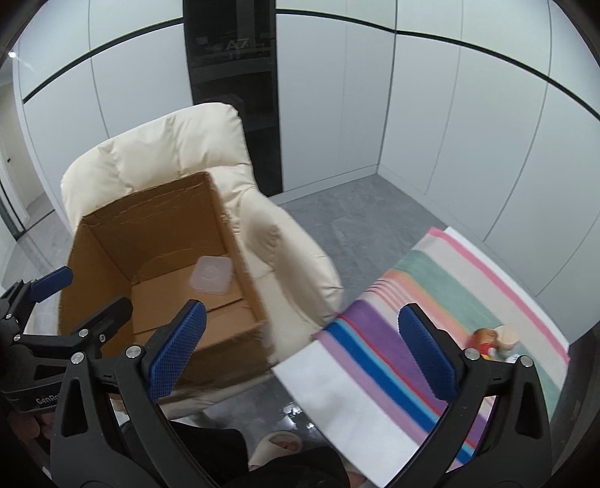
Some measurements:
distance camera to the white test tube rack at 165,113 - White test tube rack not visible
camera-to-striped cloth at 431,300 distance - 38.1 cm
